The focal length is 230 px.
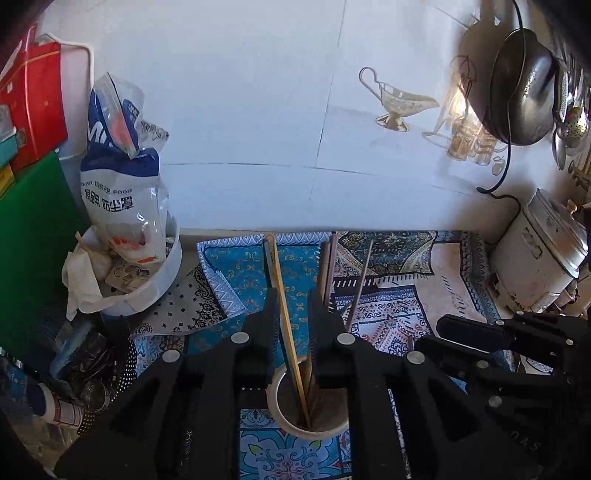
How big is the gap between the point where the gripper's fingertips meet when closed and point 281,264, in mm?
273

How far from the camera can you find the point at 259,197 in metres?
0.346

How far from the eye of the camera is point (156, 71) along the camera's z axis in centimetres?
18.7

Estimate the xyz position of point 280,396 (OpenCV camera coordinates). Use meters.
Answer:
(-0.016, 0.156, 0.184)

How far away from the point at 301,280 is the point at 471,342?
30.2 centimetres

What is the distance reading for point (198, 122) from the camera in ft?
0.825

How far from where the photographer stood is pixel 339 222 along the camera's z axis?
1.291ft

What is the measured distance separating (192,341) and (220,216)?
8.08 inches

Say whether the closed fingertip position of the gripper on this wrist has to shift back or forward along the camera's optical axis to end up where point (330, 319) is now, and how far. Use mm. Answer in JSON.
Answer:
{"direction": "back", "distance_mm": 41}

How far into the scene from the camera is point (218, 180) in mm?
317

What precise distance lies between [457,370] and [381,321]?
0.906 feet

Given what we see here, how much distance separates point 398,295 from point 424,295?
65 millimetres

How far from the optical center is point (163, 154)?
27.3cm

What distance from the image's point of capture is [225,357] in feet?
0.216

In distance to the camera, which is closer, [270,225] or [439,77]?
[439,77]

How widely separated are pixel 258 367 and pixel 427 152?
37.1cm

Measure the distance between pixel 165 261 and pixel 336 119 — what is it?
11.35 inches

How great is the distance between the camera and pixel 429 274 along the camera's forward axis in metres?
0.426

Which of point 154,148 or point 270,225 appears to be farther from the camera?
point 270,225

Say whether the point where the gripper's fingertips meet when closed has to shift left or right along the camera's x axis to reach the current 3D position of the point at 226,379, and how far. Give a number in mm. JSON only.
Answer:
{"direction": "left", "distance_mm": 21}

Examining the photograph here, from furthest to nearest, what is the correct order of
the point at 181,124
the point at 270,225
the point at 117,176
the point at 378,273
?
the point at 378,273, the point at 270,225, the point at 181,124, the point at 117,176

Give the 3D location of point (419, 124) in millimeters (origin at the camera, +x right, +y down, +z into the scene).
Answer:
(181, -167, 268)

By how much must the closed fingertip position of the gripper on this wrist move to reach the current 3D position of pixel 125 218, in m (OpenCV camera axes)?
(-0.189, -0.057, 0.069)

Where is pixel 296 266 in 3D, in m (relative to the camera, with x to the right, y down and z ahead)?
(0.001, 0.052, 0.404)

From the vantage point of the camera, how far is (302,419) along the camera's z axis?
0.635ft

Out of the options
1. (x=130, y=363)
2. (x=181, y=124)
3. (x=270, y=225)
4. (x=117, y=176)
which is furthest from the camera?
(x=270, y=225)

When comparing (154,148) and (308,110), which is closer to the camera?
(154,148)
